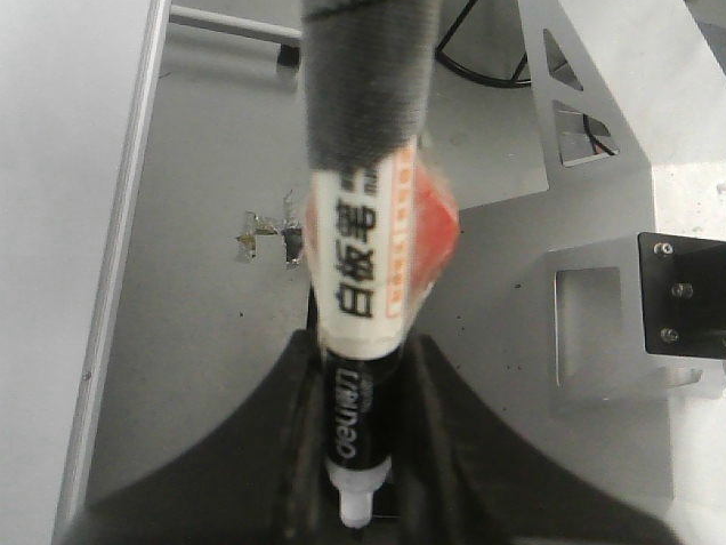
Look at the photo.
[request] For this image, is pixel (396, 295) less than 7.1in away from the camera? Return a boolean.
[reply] True
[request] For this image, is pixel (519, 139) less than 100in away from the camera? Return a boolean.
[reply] True
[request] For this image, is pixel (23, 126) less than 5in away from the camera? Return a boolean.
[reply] False
